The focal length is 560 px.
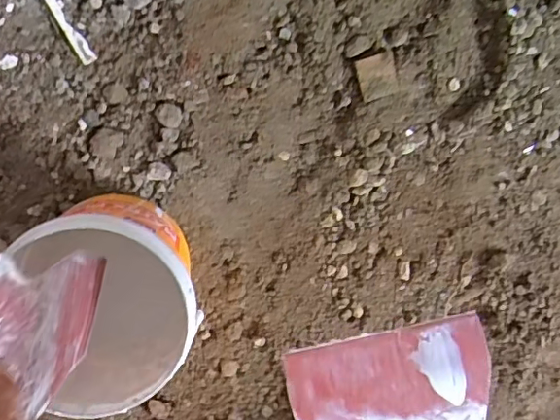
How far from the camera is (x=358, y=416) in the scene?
0.960ft

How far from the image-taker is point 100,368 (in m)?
0.500

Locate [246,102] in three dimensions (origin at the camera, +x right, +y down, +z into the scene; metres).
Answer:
(-0.034, -0.109, 0.568)

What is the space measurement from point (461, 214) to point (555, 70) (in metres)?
0.181

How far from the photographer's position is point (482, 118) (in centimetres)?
59.1

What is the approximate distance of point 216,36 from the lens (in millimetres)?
550

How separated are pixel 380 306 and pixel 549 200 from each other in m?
0.220

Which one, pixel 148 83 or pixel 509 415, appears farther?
pixel 509 415

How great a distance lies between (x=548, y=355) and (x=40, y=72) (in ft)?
2.041

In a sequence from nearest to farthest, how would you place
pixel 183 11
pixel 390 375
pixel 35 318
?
pixel 390 375
pixel 35 318
pixel 183 11

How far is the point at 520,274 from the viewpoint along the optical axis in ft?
2.041

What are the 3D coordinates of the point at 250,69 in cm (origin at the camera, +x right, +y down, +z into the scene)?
(-3.0, -14.1, 56.4)

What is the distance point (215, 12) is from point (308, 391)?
1.298 feet

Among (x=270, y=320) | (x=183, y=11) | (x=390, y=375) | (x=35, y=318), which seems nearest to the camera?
(x=390, y=375)

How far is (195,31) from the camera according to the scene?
1.790 ft

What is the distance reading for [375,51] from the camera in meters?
0.572

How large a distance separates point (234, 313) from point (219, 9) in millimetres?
309

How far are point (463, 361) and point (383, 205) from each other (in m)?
0.263

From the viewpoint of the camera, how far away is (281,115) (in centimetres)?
57.6

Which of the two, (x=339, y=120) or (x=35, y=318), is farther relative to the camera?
(x=339, y=120)

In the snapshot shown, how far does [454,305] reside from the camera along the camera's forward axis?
0.621 meters

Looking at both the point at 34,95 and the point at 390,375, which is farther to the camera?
the point at 34,95

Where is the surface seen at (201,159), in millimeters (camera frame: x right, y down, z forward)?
(-79, -51, 568)
